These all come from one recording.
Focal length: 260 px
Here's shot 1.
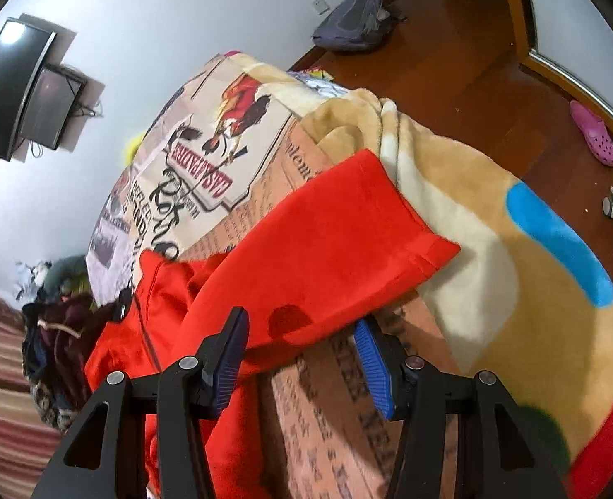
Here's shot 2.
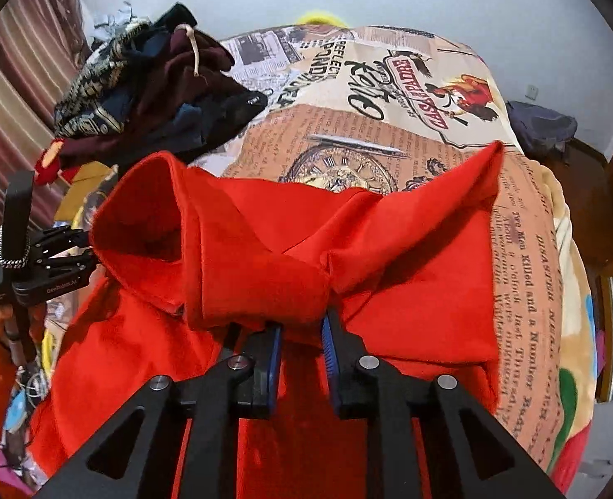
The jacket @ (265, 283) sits 4.0 in from the camera.
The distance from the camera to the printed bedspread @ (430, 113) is 13.7 in.
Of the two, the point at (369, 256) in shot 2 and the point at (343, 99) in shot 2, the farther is the point at (343, 99) in shot 2.
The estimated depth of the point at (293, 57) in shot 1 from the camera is 43.7 in.
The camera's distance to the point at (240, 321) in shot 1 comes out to 4.0 in.
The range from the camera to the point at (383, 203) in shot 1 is 5.2 in.
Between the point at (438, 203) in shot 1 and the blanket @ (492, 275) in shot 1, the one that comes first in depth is the blanket @ (492, 275) in shot 1.
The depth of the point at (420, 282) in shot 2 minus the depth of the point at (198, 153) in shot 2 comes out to -8.0 in.
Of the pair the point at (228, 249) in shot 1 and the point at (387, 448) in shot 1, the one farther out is the point at (228, 249) in shot 1.
